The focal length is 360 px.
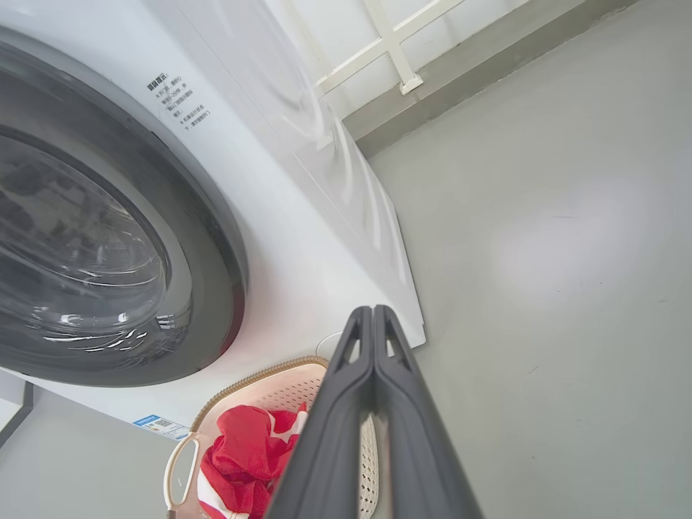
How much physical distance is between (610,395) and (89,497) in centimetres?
112.0

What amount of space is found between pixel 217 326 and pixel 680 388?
1.748 feet

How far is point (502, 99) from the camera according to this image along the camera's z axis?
0.95m

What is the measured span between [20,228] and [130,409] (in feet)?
1.29

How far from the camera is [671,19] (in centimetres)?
75.5

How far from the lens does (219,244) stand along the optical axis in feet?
1.23

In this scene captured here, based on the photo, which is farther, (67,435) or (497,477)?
(67,435)

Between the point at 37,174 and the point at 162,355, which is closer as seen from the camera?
the point at 37,174

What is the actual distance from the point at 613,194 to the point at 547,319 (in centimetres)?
25.5

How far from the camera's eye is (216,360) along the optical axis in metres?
0.52

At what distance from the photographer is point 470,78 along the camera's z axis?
1038mm

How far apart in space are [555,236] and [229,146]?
51.6 cm

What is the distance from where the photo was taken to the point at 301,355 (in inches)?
22.08

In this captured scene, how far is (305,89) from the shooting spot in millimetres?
586

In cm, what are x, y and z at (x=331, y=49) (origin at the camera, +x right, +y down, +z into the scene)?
(-4.8, -68.1, 113.5)

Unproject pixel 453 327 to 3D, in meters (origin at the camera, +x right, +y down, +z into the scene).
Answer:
(0.175, 0.112, 0.573)

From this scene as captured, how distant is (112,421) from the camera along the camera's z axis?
98.8 centimetres

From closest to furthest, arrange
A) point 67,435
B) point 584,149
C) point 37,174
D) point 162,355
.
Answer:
point 37,174
point 162,355
point 584,149
point 67,435

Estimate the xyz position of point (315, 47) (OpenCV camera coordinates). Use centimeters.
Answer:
(-9.9, -68.3, 113.2)

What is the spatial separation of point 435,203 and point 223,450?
2.107 feet

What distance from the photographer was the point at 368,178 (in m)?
0.73

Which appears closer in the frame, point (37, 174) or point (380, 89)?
point (37, 174)

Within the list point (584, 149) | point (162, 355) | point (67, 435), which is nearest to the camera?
point (162, 355)
